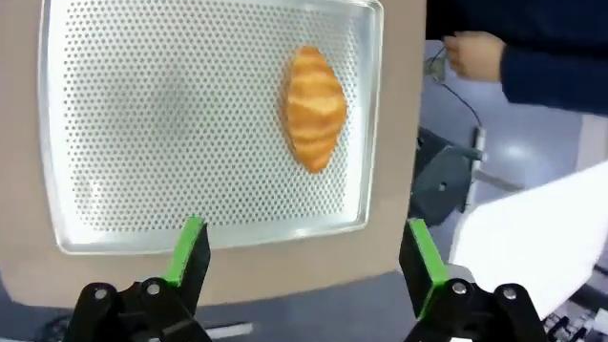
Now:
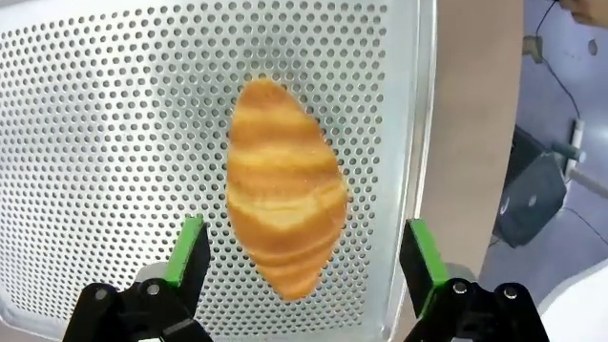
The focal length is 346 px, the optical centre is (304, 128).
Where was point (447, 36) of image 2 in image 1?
[386, 35]
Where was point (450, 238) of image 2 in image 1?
[392, 148]
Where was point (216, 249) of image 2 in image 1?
[266, 148]
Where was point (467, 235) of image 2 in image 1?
[401, 148]
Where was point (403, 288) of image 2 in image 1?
[369, 178]
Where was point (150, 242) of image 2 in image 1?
[226, 144]
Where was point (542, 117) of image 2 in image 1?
[446, 126]
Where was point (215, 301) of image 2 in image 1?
[260, 189]
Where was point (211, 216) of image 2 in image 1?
[267, 125]
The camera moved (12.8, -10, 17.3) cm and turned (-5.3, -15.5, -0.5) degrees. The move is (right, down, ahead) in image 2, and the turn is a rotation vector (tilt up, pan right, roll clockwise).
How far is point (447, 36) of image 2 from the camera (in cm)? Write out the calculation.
Same point in image 1: (386, 35)
Lens distortion: too large to triangulate
Depth ≈ 20.8 cm
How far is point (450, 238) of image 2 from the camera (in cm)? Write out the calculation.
Same point in image 1: (392, 148)
Lens distortion: too large to triangulate
Depth ≈ 25.2 cm
